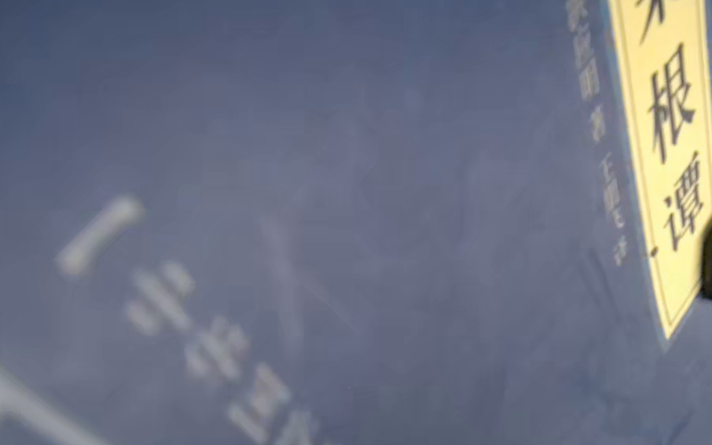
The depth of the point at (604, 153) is 7.9cm.
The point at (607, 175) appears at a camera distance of 8.0cm.
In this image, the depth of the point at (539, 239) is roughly 7.3cm.
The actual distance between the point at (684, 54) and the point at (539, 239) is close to 4.5cm.
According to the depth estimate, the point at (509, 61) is 6.3cm from the camera.
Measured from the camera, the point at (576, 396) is 8.6cm away.
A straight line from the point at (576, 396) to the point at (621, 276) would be 2.2cm long.
